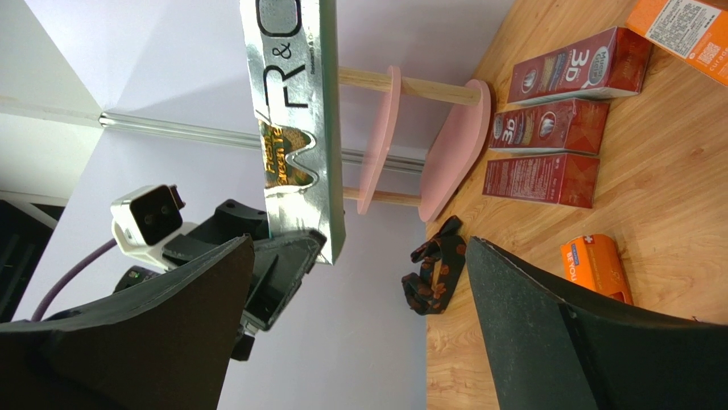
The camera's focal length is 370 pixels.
If the goal is to move the gripper toward the orange carton @ (x=592, y=266), is the correct sideways direction left or right? right
Which way does the orange box @ (x=683, y=24) need to move, left or right, to be horizontally centred in the photo? left
With respect to the orange carton @ (x=592, y=266), does the orange box @ (x=683, y=24) appear down or up in the frame? up
Would the gripper fingertips overshoot the orange carton @ (x=592, y=266) given a forward move of 14 centimetres? yes
